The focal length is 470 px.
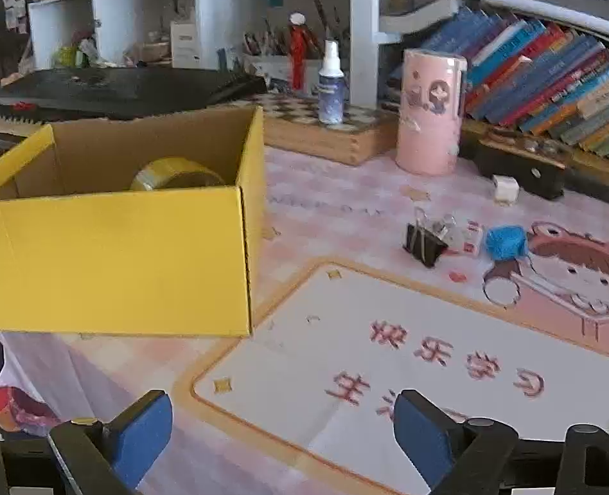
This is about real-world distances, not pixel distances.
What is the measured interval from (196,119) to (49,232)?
8.67 inches

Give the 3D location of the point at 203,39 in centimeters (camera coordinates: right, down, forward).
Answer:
(-21.6, -46.1, 97.4)

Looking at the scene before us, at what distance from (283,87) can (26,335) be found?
0.74m

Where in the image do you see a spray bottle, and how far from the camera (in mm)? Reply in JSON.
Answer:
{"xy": [331, 82], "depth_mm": 638}

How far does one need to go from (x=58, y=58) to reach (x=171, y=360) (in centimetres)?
139.8

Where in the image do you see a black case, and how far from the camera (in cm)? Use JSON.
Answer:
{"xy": [523, 166], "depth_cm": 58.9}

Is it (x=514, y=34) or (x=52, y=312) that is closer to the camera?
(x=52, y=312)

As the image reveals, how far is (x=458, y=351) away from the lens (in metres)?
0.34

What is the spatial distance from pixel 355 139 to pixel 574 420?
1.508ft

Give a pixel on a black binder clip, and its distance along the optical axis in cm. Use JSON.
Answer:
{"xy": [423, 244], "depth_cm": 43.4}

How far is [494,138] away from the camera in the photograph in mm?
615

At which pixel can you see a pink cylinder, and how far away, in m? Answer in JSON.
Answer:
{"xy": [428, 112], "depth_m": 0.590}

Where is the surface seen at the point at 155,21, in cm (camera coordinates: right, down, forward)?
(-43.1, -67.8, 126.7)

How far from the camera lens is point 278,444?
0.870 ft

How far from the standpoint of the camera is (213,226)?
0.981 feet

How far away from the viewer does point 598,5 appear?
616 millimetres

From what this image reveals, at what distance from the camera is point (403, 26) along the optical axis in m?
0.71

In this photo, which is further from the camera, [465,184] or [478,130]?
[478,130]

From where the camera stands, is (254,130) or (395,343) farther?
(254,130)

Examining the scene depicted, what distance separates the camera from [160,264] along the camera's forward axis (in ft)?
1.02

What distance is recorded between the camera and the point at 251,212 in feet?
1.16
